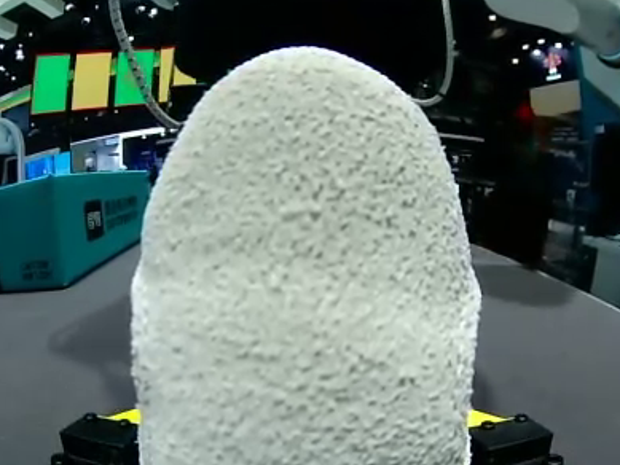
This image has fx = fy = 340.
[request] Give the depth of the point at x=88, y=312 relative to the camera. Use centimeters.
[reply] Depth: 27 cm.
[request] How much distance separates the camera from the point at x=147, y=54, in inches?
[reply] Close to 162 in.
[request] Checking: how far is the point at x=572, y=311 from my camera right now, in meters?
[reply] Looks like 0.25 m.
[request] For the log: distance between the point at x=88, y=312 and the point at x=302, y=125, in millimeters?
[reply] roughly 314 mm
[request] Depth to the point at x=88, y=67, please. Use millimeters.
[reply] That's 3950 mm.
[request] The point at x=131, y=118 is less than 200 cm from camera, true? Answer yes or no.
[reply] No
